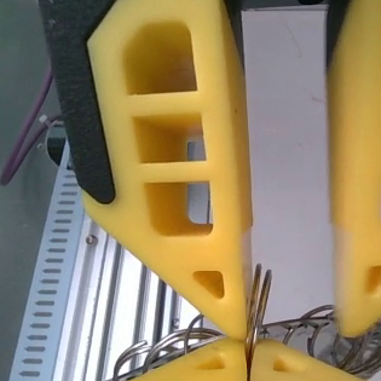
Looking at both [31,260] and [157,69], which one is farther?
[31,260]

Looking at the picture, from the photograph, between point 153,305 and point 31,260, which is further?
point 31,260

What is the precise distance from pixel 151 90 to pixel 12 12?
2.246ft

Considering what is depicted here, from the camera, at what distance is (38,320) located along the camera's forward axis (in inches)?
18.59

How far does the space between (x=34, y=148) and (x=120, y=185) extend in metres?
0.520

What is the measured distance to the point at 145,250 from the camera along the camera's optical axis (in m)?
0.082

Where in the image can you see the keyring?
[260,288]

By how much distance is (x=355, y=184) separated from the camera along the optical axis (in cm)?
7.3

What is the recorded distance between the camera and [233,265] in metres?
0.080

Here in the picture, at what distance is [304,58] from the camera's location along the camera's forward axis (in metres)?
0.585

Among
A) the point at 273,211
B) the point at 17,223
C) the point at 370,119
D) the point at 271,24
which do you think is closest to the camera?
the point at 370,119

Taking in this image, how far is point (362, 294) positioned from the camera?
0.257 feet

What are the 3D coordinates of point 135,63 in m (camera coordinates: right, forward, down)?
(-0.008, 0.074, -0.019)

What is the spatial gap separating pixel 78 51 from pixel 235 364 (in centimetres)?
5.5

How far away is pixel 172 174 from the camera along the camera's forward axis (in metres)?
0.077

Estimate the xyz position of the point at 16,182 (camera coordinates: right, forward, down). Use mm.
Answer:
(-191, 551, -9)

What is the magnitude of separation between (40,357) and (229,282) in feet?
1.392

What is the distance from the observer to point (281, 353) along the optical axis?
0.268 feet
